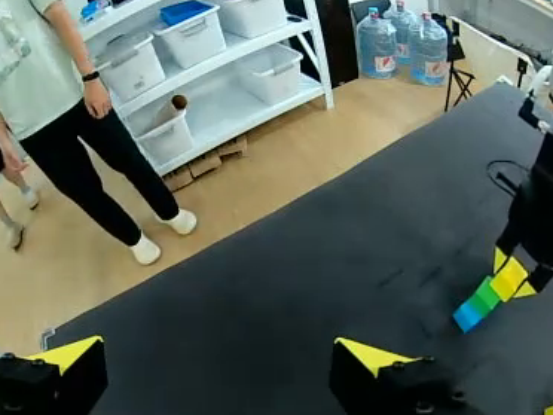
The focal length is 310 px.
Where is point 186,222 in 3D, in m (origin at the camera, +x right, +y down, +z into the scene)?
(-0.413, 0.067, 1.401)

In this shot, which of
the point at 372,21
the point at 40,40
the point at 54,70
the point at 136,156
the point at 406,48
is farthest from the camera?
the point at 406,48

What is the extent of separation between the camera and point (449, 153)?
1.607 ft

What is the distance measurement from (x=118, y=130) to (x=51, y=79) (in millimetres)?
314

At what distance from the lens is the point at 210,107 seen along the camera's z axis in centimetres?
174.7

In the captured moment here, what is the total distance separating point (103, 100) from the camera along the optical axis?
750mm

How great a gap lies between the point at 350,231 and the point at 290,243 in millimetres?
87

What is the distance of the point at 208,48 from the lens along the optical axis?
126.1 cm

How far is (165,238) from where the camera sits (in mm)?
1447

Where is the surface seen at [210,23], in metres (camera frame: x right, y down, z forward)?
(-0.250, -0.811, 1.176)

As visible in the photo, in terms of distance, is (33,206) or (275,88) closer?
(275,88)

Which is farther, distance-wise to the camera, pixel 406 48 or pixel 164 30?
pixel 406 48

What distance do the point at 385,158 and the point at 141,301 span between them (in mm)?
455

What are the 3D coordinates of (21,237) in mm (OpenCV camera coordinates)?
(-1779, 187, 1663)

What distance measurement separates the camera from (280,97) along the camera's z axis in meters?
1.638

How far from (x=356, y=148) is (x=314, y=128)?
0.920 feet

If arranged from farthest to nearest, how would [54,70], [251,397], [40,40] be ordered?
1. [54,70]
2. [40,40]
3. [251,397]

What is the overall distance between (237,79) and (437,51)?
129.1cm

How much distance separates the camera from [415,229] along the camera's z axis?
1.372 ft

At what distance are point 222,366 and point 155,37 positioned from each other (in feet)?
4.303

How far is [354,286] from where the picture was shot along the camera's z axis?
38.6 cm

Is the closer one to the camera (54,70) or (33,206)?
(54,70)

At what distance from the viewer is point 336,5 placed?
1.524 metres
